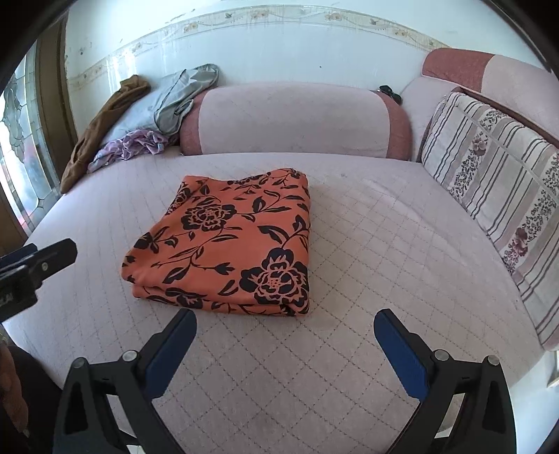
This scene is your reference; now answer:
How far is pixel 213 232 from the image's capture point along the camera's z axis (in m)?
0.29

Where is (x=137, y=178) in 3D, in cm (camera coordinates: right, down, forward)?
(-43.9, -19.9, 51.5)

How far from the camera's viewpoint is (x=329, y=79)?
70.0cm

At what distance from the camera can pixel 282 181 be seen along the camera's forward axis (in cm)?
37.1

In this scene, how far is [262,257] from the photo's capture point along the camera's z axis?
0.26 metres

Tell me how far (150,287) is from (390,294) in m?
0.32

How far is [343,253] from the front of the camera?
318 mm

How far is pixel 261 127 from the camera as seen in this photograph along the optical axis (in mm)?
605

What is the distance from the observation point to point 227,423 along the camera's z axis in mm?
153

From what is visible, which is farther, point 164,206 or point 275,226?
point 164,206

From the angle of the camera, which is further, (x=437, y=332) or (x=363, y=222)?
(x=363, y=222)

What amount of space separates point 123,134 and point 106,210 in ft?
1.27

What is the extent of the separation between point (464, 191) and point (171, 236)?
2.293 feet

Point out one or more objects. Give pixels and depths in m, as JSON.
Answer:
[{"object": "orange garment", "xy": [227, 241], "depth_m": 0.276}]

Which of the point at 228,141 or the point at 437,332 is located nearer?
the point at 437,332

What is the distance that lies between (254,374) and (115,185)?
655mm

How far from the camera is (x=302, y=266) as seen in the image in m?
0.25

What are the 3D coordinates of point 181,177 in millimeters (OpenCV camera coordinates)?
(-268, -177, 501)
